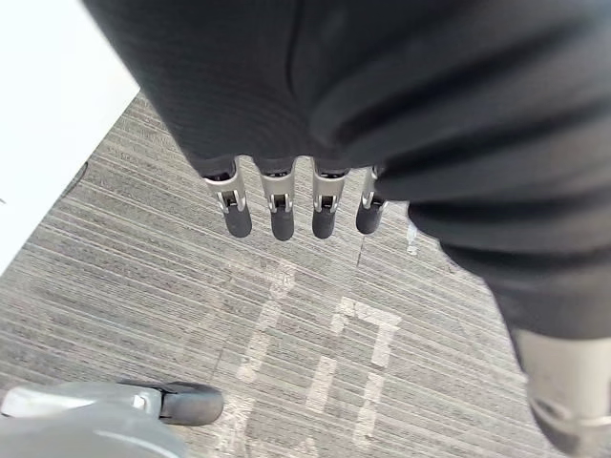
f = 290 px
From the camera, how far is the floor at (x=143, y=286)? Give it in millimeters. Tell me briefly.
510 mm.

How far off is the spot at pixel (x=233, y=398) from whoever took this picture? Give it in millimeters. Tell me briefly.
About 526 mm.

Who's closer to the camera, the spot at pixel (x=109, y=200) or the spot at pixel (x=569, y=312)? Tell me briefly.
The spot at pixel (x=569, y=312), it seems.

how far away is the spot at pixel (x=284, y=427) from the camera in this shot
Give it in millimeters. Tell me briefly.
I'd estimate 545 mm.

